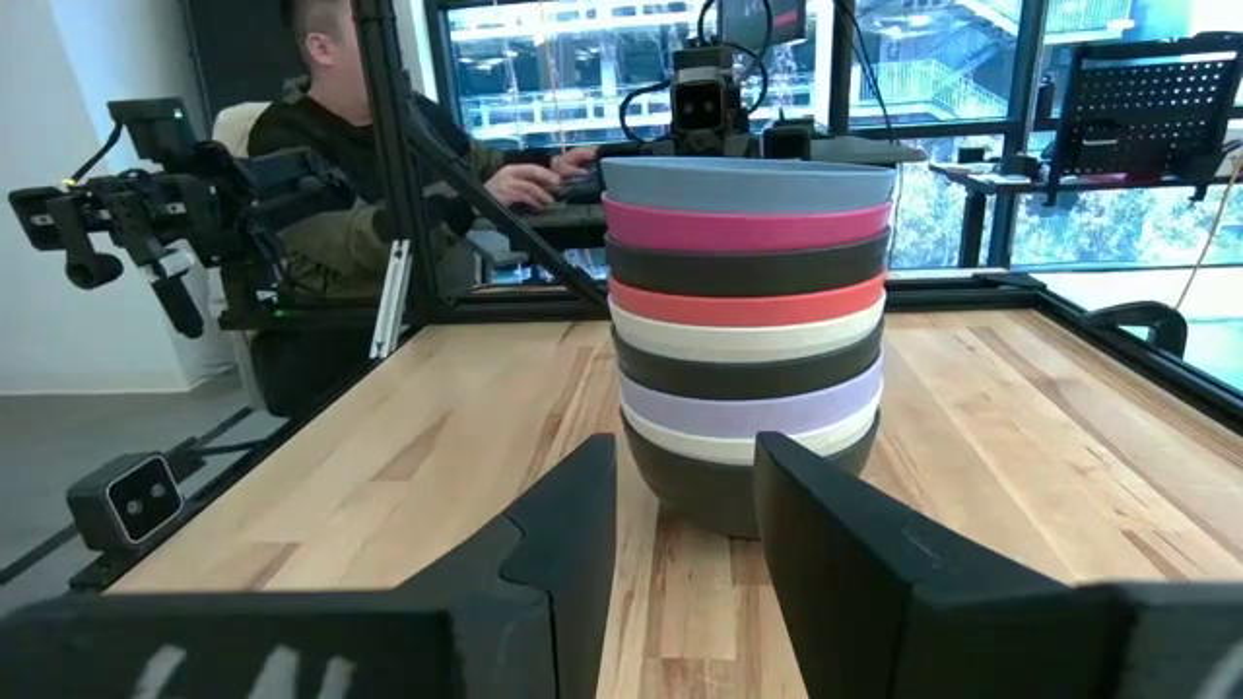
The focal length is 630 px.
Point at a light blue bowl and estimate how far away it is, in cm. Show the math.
Pixel: (709, 185)
Opposite edges: (604, 182), (891, 190)
Size in pixels = sqrt((891 - 604)**2 + (190 - 182)**2) = 287 px
Real size ~ 13.3 cm
Distance = focal length * real size / size in pixels = 630 * 13.3 / 287 = 29.2 cm
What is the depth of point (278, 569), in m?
0.374
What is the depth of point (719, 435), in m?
0.306
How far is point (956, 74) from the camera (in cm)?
346.3
